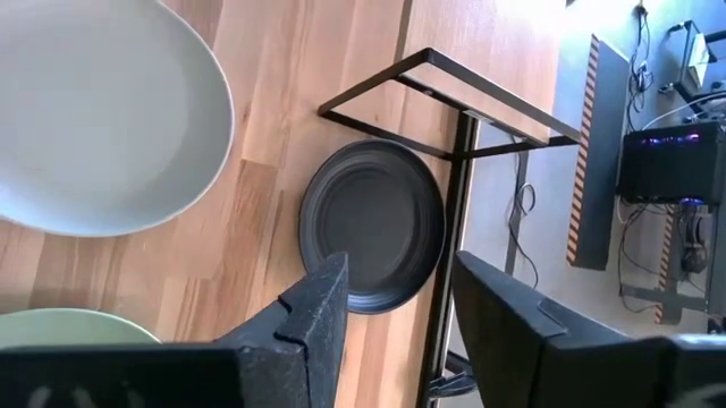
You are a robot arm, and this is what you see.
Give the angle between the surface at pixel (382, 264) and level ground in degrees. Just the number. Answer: 4
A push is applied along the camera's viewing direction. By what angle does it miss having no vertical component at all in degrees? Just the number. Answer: 58
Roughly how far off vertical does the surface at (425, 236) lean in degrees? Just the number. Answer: 58
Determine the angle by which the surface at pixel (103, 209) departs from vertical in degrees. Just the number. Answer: 55
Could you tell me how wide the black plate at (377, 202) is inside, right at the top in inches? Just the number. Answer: 7.1
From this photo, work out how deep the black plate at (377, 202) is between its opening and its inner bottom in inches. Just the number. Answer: 0.8
